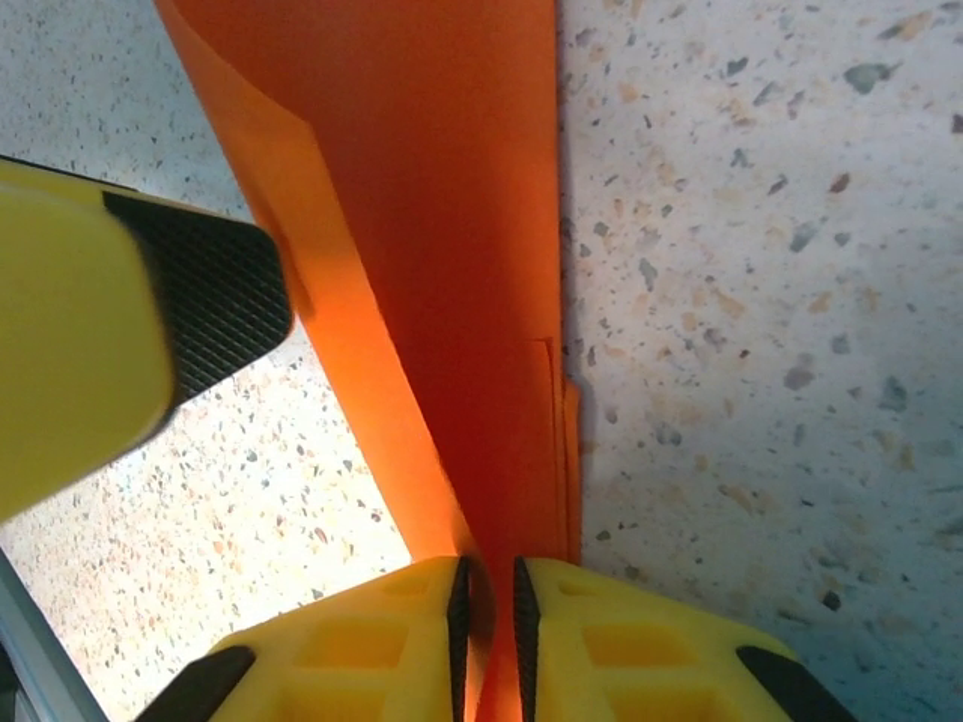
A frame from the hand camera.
Q1. Which way, up or down in its own camera frame, should the end effector shift to point directly at the orange sheet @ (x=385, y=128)?
A1. In the camera picture, the vertical way to aim at the orange sheet is up.

Q2. How much lateral travel brings the tool tip in line with the orange sheet (millimeters)?
A2. I need to move sideways to line up with the orange sheet, and the move is 18 millimeters to the left.

Q3. What's the remaining forward stroke to the orange sheet (millimeters)?
A3. In the gripper's forward direction, the gap from the tips to the orange sheet measures 41 millimeters.

